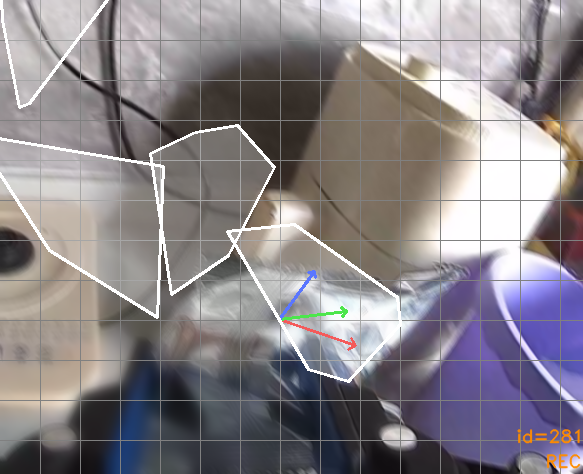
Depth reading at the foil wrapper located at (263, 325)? Roughly 126 mm.
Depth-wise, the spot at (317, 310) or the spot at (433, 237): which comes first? That would be the spot at (317, 310).
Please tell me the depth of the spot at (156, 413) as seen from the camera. Roughly 115 mm.
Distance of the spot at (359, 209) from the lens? It's about 359 mm away.
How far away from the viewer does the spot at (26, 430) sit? 265 mm from the camera.
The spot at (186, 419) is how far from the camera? Depth: 117 mm.
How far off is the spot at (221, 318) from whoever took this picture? It's about 126 mm away.
